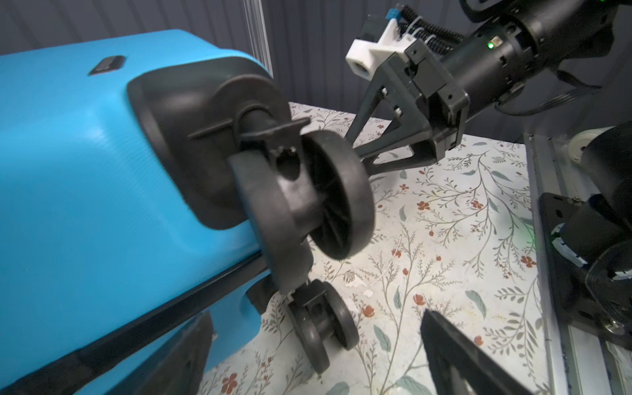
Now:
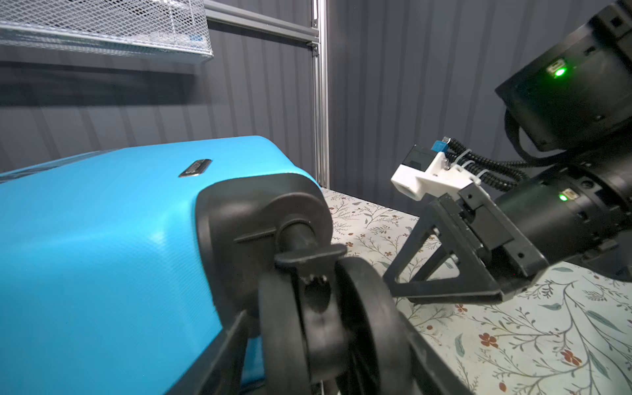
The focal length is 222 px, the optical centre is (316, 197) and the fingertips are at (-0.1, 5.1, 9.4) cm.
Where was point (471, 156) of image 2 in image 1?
[421, 23]
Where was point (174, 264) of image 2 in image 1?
[127, 161]
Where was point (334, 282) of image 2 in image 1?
[302, 154]
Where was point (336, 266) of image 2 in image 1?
[302, 139]
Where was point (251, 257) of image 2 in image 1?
[213, 154]
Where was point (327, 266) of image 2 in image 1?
[294, 139]
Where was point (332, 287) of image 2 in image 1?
[301, 157]
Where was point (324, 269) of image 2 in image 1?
[291, 141]
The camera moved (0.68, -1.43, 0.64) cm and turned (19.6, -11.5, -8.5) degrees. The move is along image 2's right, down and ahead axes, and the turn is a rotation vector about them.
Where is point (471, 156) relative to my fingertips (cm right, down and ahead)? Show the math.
Same point in image 1: (421, 23)
Lens distortion: small, but non-square pixels can throw off triangulation
Depth ≈ 22.4 cm
Right of the camera ≈ 15.7 cm
Down from the camera ≈ -3.9 cm
Offset = (right, down, depth) - fingertips = (15.7, -3.9, 22.4) - (-0.1, 5.1, 9.4) = (15.8, -9.0, 13.0) cm
Is that point where the fingertips would close? no
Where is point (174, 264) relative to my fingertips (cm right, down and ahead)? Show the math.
Same point in image 1: (127, 161)
Lens distortion: small, but non-square pixels can throw off triangulation
Depth ≈ 9.2 cm
Right of the camera ≈ -5.9 cm
Down from the camera ≈ 2.6 cm
Offset = (right, down, depth) - fingertips = (-5.9, 2.6, 9.2) - (-0.1, 5.1, 9.4) = (-5.8, -2.5, -0.2) cm
Is that point where the fingertips would close? no
